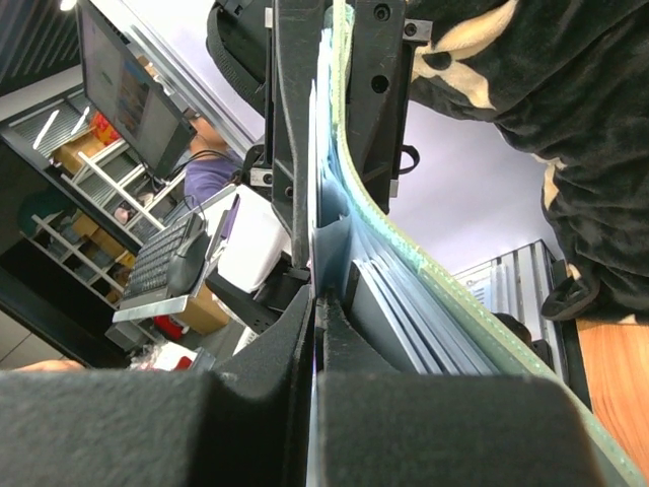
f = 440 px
Q1. Which one is closer up, point x=569, y=343 or point x=297, y=205?
A1. point x=297, y=205

Q2. What distance separates point x=474, y=127 from point x=297, y=205? In centimeters, please. Digits only.
A2. 53.6

Q3. Which object has the greater depth, point x=210, y=345 or point x=474, y=127?
A3. point x=210, y=345

Q4. In this image, which is closer: point x=568, y=326 or point x=481, y=211?
A4. point x=568, y=326

Q5. What's the camera's distance to point x=585, y=448? In centimeters, please. Digits only.
A5. 3.1

Q6. Distance, point x=568, y=326 to point x=585, y=448? In centimeters, please. Digits only.
A6. 61.7

